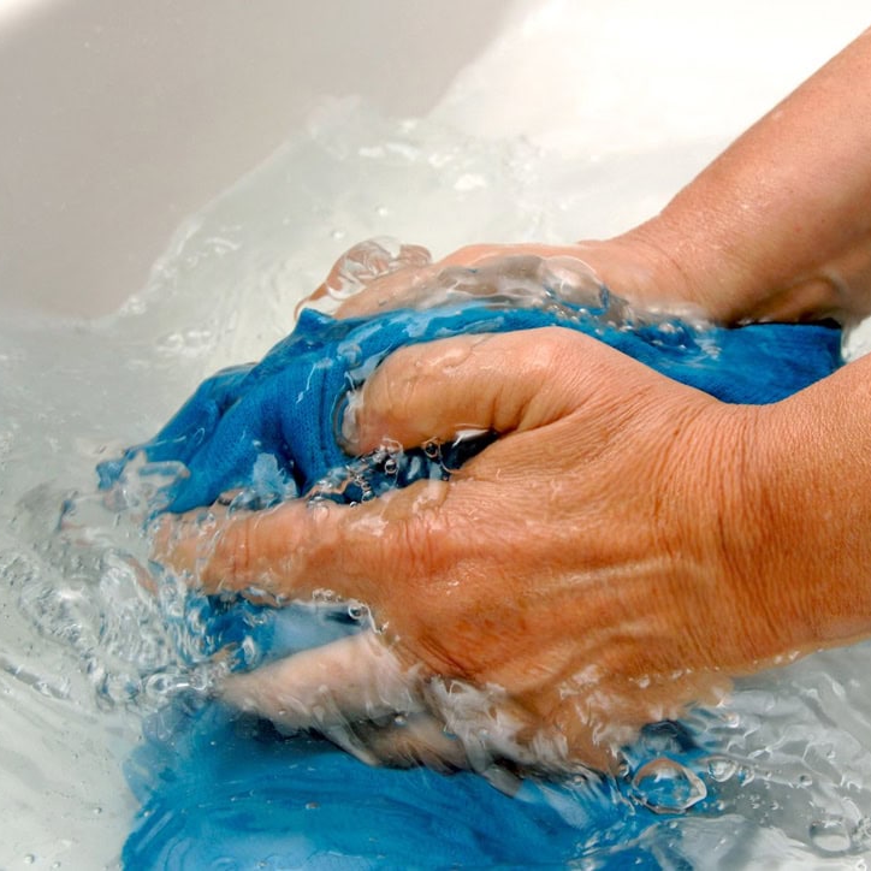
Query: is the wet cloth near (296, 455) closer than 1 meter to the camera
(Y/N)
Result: Y
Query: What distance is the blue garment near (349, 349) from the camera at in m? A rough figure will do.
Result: In this image, the depth of the blue garment near (349, 349) is roughly 0.58 meters.
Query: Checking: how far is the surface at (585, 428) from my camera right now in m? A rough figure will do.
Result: Judging by eye, the surface at (585, 428) is 0.55 meters from the camera.
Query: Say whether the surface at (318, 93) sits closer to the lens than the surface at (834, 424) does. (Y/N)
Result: N
